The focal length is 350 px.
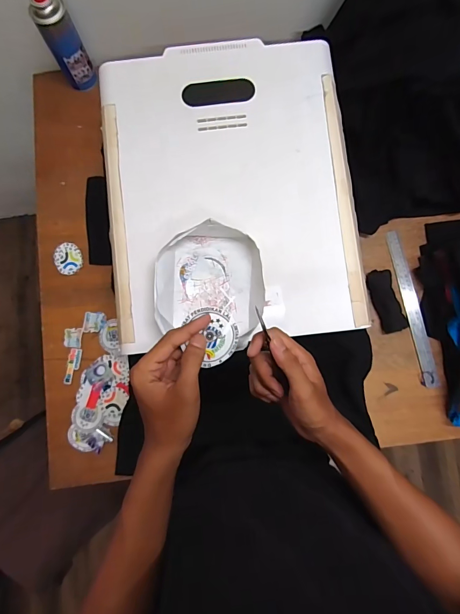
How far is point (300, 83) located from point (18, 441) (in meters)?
1.026

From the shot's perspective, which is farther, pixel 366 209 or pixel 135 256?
pixel 366 209

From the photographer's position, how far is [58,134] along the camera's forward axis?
2.578 feet

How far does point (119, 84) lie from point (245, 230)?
1.097 ft

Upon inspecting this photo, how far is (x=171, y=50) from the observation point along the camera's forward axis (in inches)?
24.00

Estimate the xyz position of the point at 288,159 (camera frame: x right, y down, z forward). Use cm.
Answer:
(9.7, -24.5, 58.0)

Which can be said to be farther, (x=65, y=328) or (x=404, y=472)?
(x=404, y=472)

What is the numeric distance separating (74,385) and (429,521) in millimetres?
623

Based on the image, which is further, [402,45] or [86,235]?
[86,235]

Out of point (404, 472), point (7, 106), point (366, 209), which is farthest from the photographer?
point (7, 106)

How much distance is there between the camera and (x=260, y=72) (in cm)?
59.5

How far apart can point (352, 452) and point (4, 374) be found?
163.0 centimetres

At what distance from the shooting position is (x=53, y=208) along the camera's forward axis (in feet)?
2.466

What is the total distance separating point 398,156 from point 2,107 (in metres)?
1.855

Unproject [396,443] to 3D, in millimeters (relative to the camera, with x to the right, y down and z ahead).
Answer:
(329, 269, 688)

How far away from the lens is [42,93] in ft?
2.626

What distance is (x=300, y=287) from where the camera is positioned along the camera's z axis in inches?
21.89

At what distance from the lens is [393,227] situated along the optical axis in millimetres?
739

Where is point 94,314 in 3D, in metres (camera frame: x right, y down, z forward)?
(-0.276, 0.015, 0.711)

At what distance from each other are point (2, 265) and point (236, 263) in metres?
1.487

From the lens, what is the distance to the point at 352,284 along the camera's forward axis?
55.3 centimetres

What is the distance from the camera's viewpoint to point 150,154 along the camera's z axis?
1.921ft

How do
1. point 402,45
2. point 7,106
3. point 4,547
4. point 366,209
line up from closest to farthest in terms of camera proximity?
point 402,45 → point 366,209 → point 4,547 → point 7,106
